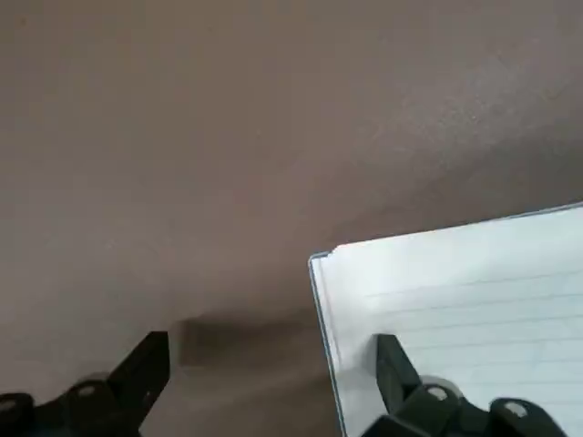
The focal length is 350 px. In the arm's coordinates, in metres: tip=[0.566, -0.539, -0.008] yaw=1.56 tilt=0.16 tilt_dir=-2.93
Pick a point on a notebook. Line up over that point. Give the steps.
Notebook: at (455, 300)
Where the gripper would land: (274, 338)
Error right in the picture ≈ 0.074 m
Error up in the picture ≈ 0.020 m
Picture right, in the arm's axes = (cos(yaw), sin(yaw)) = (cos(1.56), sin(1.56)) = (0.011, 1.000)
Picture up, in the arm's axes = (-sin(yaw), cos(yaw)) = (-1.000, 0.011)
Move = error right × picture right + error up × picture up = 0.074 × (0.011, 1.000) + 0.020 × (-1.000, 0.011) = (-0.019, 0.074) m
Target = tip + move = (0.566, -0.539) + (-0.019, 0.074) = (0.547, -0.465) m
Distance to move = √((-0.019)² + 0.074²) = 0.076 m
Lined up to begin with (within 0.02 m)? 0.076 ≥ 0.02, so no
